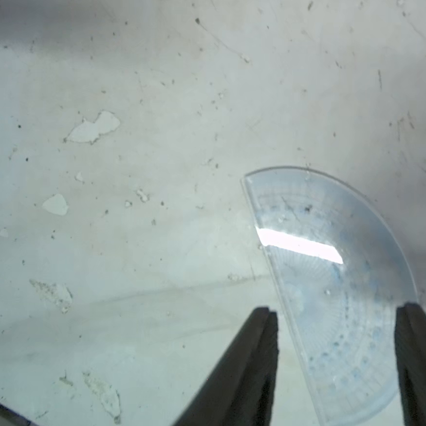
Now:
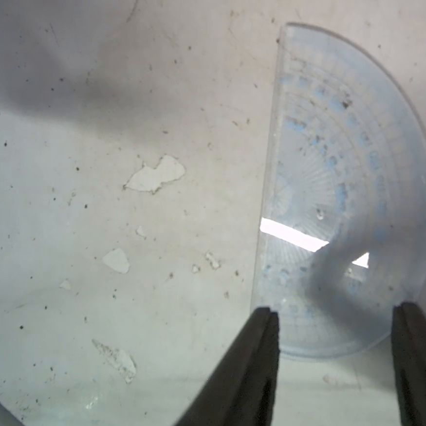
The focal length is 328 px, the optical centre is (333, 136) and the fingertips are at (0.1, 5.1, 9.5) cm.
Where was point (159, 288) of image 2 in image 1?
[95, 224]
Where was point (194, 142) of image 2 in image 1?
[129, 99]
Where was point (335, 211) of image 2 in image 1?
[238, 150]
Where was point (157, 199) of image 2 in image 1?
[95, 148]
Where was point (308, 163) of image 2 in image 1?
[220, 113]
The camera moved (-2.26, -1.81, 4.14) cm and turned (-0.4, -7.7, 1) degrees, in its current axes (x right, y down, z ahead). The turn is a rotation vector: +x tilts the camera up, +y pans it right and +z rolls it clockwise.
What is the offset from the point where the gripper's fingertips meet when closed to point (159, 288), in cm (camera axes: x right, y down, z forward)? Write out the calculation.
In image 1: (95, 224)
Lens distortion: small
Without the rotation = (95, 224) rotated by (0.4, 7.7, -1) degrees = (158, 218)
Disparity in y = 218 - 288 = -70 px
Pixels from centre = 218 - 136 = 82 px
Depth = (focal length × move down - pixels from centre × move ahead) / disparity = (328 × (-1.81) - 82 × 4.14) / (-70) = (-593.68 - 339.48) / (-70) = -933.16 / (-70) = 13.3 cm
Right of the camera ≈ -7.1 cm
Down from the camera ≈ 5.8 cm
Offset = (right, down, depth) - fingertips = (-7.1, 5.8, 13.3) - (0.1, 5.1, 9.5) = (-7.2, 0.7, 3.8) cm
Between the fingers? no
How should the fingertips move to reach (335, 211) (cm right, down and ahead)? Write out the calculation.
In image 1: (238, 150)
Lens distortion: small
Without the rotation = (238, 150) rotated by (0.4, 7.7, -1) degrees = (285, 149)
Disparity in y = 149 - 211 = -62 px
Pixels from centre = 149 - 136 = 13 px
Depth = (focal length × move down - pixels from centre × move ahead) / disparity = (328 × (-1.81) - 13 × 4.14) / (-62) = (-593.68 - 53.82) / (-62) = -647.5 / (-62) = 10.4 cm
Right of the camera ≈ 0.1 cm
Down from the camera ≈ 2.2 cm
Offset = (right, down, depth) - fingertips = (0.1, 2.2, 10.4) - (0.1, 5.1, 9.5) = (0.0, -2.9, 0.9) cm
Between the fingers? no
